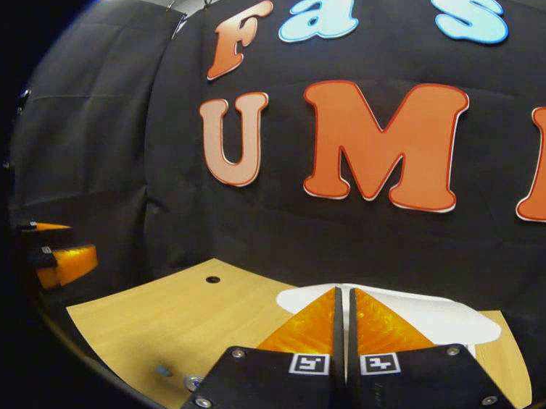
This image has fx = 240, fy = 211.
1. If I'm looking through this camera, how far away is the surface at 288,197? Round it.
The surface at 288,197 has a depth from the camera of 60 cm.
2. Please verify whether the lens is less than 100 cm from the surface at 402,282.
Yes
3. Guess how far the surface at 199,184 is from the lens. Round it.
From the viewpoint of this photo, the surface at 199,184 is 84 cm away.
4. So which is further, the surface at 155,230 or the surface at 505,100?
When the surface at 155,230 and the surface at 505,100 are compared by camera distance, the farther is the surface at 155,230.
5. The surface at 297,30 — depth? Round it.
The surface at 297,30 appears at a camera distance of 43 cm.
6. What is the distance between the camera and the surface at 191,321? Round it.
The camera sees the surface at 191,321 at a depth of 55 cm.
